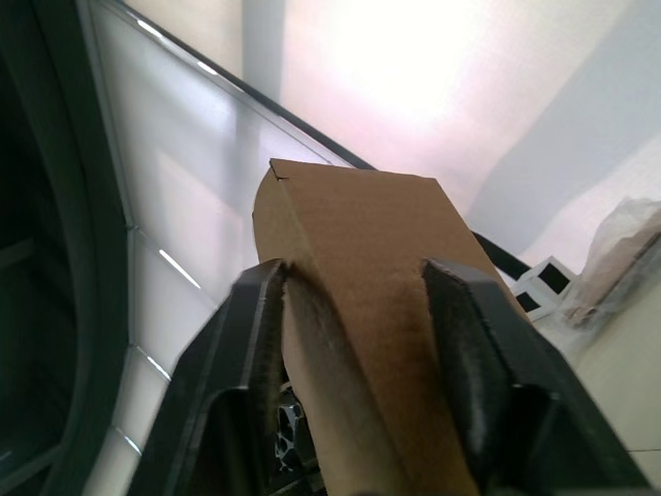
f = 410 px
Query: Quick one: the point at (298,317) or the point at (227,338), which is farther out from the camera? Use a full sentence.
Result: For the point at (227,338) versus the point at (298,317), the deeper object is the point at (298,317).
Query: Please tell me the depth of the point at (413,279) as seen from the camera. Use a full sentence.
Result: The point at (413,279) has a depth from the camera of 4.0in.
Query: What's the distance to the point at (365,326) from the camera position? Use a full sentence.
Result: The point at (365,326) appears at a camera distance of 3.4in.
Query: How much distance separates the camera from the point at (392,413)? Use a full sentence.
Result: The point at (392,413) is at a depth of 3.0in.
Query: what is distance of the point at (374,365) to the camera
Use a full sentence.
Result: The depth at the point at (374,365) is 3.2in.
